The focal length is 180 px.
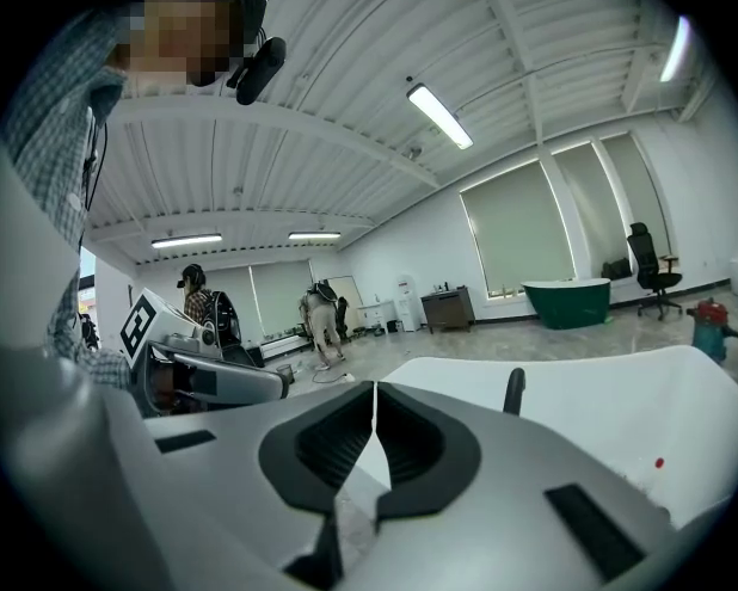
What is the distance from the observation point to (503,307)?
281.3 centimetres

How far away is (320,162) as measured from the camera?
2041mm

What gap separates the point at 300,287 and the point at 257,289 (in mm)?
1186

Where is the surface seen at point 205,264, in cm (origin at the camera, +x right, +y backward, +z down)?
(-397.5, -346.8, -72.8)

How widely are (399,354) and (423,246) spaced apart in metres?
2.337

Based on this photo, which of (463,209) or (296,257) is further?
(296,257)

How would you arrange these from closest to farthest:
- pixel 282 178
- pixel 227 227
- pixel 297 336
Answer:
1. pixel 282 178
2. pixel 227 227
3. pixel 297 336

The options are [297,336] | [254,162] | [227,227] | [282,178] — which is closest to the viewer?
[254,162]

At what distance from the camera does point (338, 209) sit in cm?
348.3

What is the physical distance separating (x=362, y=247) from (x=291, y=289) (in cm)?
233.6

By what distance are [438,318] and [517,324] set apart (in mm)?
1422

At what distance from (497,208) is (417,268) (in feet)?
6.732

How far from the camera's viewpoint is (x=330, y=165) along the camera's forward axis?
2.137 metres

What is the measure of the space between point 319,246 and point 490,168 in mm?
4703

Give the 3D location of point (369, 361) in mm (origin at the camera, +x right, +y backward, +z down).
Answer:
(8, -2953, 1118)

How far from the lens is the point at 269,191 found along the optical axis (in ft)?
7.543

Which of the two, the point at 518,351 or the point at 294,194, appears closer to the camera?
the point at 518,351

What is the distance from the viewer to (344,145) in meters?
1.627

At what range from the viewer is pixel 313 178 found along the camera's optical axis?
232.3 cm

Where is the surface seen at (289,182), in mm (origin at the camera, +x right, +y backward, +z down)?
(-1176, -2245, -1660)

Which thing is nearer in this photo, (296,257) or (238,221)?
(238,221)

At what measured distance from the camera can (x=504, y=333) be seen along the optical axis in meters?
2.385

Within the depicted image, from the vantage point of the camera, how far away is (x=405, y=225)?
12.950 feet
